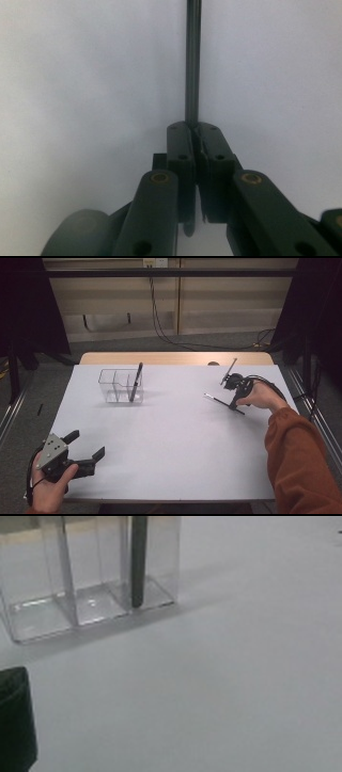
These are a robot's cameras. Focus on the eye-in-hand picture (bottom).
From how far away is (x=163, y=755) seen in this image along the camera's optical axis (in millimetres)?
201

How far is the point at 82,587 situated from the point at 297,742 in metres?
0.17

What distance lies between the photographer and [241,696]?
23.8 cm

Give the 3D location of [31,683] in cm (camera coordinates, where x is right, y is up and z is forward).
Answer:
(-8.2, -2.3, 24.5)

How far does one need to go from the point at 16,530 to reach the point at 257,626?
0.562ft

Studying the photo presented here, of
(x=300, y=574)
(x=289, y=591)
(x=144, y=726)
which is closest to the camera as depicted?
(x=144, y=726)

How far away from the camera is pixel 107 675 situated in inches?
9.90

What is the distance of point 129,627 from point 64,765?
124 mm

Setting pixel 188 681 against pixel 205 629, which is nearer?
pixel 188 681

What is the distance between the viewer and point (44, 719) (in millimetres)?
221

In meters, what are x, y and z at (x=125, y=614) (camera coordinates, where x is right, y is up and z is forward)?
(-0.033, 0.021, 0.305)

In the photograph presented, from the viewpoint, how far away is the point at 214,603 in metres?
0.33

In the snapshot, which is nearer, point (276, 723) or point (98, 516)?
point (276, 723)

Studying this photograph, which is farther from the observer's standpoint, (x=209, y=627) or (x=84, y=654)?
(x=209, y=627)

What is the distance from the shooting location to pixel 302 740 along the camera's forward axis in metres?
0.21

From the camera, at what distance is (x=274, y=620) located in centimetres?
30.8

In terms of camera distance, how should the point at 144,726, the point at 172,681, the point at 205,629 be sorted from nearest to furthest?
the point at 144,726, the point at 172,681, the point at 205,629

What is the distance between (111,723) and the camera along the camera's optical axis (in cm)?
21.9

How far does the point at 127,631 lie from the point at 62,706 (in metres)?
0.08

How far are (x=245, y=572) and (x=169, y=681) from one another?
17.0 cm

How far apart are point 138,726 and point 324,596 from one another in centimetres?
20.7

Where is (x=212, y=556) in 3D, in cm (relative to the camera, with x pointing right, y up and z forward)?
(4.1, 8.4, 40.2)

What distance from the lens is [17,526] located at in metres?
0.24
